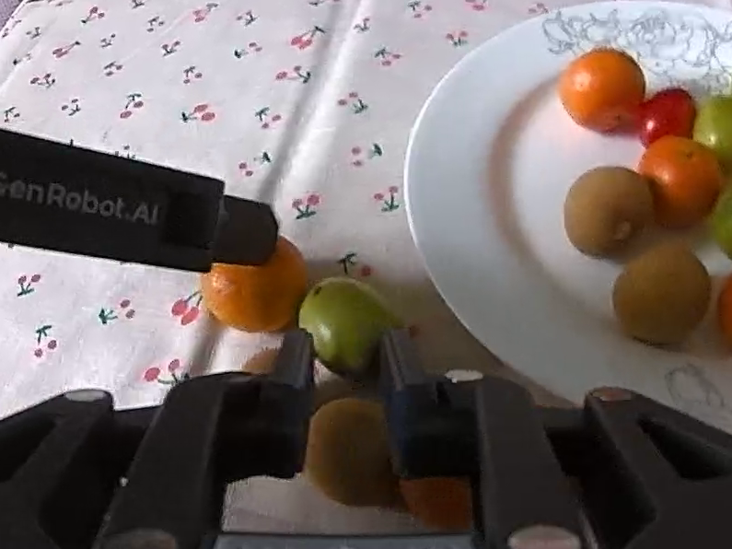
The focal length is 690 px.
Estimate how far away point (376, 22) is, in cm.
33.2
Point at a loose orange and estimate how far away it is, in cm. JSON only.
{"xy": [255, 289], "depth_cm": 20.5}
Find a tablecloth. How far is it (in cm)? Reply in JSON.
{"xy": [186, 64], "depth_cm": 34.5}
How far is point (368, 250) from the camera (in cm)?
23.8
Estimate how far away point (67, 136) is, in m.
0.322
